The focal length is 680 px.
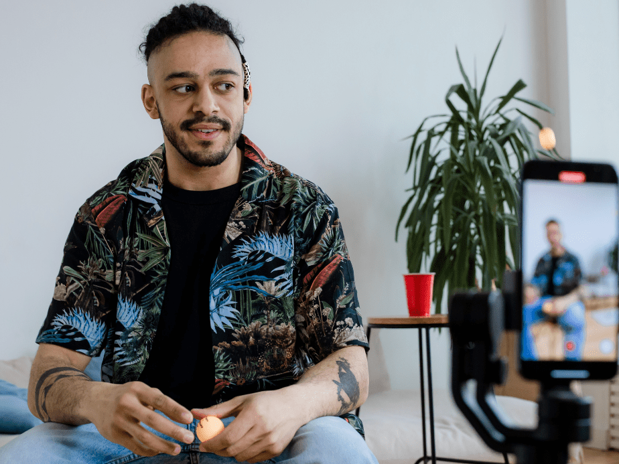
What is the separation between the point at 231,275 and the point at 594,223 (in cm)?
89

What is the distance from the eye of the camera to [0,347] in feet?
8.00

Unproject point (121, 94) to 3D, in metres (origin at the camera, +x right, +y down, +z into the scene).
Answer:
(-0.74, -0.54, 2.71)

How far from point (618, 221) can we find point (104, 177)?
245cm

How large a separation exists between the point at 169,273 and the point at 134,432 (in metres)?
0.39

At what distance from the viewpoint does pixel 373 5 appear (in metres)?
3.31

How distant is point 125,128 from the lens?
2708mm

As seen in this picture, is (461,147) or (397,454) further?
(461,147)

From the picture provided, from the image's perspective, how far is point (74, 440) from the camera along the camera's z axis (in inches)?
39.8

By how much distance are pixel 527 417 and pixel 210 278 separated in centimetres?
174

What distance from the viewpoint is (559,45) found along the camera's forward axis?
3644 millimetres

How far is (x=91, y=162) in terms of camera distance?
8.65 feet

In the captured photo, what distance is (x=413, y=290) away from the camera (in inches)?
78.3

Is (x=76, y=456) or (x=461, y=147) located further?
(x=461, y=147)

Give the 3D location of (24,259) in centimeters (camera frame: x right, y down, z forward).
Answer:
(-103, 10, 249)

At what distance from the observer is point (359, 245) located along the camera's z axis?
316cm

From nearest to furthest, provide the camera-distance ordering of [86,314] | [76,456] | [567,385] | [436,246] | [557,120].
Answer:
[567,385]
[76,456]
[86,314]
[436,246]
[557,120]

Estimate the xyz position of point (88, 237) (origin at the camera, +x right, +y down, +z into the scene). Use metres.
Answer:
(-0.40, 0.01, 1.25)

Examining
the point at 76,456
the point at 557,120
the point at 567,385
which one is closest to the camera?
the point at 567,385

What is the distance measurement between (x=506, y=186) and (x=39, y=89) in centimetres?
189

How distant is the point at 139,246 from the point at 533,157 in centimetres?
218

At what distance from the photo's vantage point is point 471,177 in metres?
2.85
